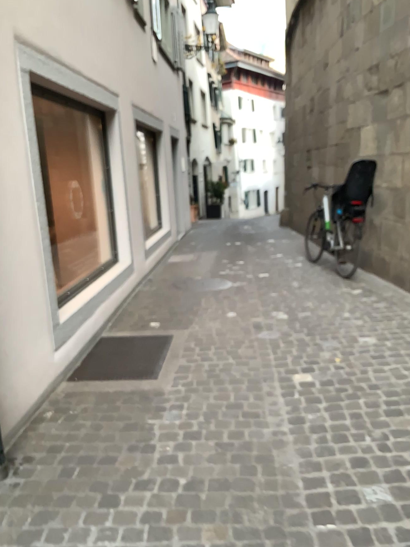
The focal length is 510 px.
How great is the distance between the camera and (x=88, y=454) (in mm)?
2587

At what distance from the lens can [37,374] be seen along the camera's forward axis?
122 inches

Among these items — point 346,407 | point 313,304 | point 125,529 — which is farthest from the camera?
point 313,304

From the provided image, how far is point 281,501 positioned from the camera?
216 centimetres

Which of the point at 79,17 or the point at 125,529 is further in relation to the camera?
the point at 79,17

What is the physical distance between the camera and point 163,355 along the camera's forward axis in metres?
3.90

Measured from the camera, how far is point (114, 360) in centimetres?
386

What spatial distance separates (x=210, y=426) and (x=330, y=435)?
65 centimetres

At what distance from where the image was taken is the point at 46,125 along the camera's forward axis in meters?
3.83

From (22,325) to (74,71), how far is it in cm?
236

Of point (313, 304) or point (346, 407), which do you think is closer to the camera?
point (346, 407)

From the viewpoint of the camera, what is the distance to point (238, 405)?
3029mm

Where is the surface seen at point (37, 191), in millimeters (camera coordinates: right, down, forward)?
(-1086, -530, 3263)

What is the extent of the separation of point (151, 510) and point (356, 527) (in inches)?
32.7

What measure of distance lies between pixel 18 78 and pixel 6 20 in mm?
316

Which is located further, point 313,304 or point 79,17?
point 313,304

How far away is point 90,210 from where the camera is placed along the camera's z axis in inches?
192

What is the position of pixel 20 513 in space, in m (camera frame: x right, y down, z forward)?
(-0.79, 1.02, 2.17)

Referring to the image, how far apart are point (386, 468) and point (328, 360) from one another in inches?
49.9

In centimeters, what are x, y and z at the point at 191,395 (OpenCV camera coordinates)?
(-8, 77, 320)

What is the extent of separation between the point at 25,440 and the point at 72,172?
2.44m

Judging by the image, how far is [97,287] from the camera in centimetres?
479

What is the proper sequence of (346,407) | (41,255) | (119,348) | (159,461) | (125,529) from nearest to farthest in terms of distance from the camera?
(125,529), (159,461), (346,407), (41,255), (119,348)
